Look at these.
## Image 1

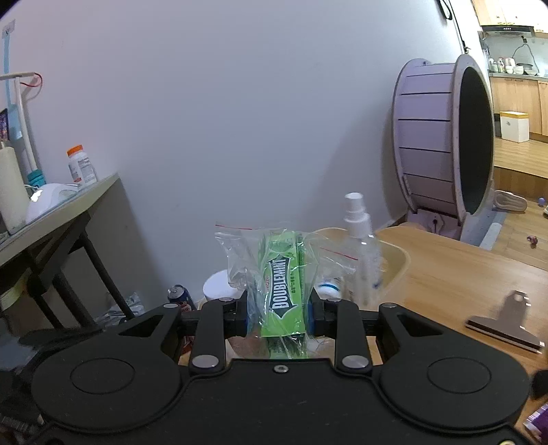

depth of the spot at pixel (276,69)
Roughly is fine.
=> 732 mm.
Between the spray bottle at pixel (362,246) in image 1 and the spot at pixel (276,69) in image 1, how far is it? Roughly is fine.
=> 745 mm.
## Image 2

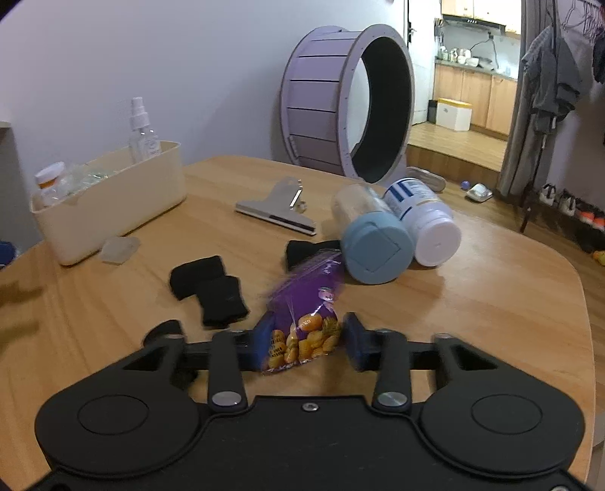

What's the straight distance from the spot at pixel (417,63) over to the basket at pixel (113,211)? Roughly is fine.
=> 2857 mm.
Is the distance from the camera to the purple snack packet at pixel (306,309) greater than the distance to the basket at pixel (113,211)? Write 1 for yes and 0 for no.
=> 0
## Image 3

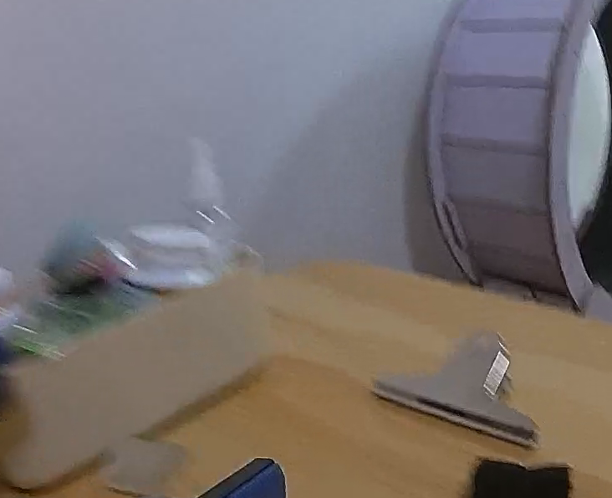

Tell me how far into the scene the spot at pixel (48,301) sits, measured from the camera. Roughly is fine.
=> 325 mm.
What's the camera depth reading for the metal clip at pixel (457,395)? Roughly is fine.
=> 303 mm.
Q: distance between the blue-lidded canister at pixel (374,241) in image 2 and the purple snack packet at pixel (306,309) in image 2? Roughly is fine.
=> 72 mm.
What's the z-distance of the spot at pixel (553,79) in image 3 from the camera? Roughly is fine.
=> 936 mm.
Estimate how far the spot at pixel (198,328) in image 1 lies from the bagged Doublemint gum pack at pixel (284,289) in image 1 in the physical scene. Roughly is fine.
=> 62 mm.
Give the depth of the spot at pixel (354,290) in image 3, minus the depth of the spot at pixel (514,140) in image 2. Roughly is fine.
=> -784 mm.
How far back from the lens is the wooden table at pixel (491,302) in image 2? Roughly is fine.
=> 183 mm.
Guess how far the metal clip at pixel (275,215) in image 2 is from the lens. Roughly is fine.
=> 270 mm.
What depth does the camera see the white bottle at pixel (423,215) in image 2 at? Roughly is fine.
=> 198 mm.
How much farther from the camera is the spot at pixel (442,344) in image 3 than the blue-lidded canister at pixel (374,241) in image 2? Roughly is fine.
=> 196 mm.
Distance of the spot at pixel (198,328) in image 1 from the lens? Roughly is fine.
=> 78 mm.
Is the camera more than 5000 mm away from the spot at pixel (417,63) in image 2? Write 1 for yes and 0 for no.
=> 0
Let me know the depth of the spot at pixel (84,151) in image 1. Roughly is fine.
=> 486 mm.
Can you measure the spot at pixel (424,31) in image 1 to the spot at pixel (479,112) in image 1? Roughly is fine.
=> 634 mm.
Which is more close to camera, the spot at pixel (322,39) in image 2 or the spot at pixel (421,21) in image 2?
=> The spot at pixel (322,39) in image 2.
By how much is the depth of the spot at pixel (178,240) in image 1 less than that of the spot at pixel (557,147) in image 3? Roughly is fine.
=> 208 mm.
